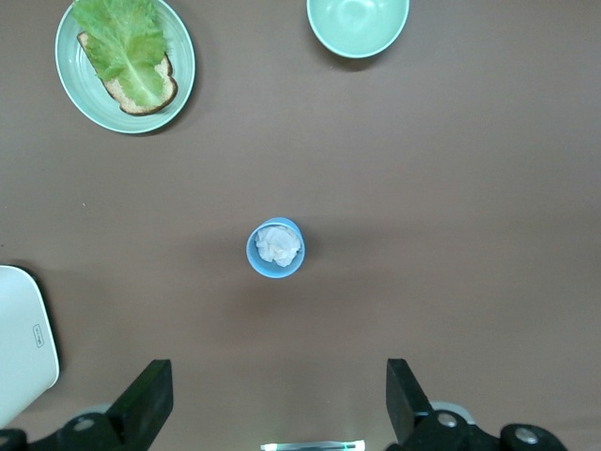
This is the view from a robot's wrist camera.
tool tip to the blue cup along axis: 365 mm
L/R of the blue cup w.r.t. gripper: left
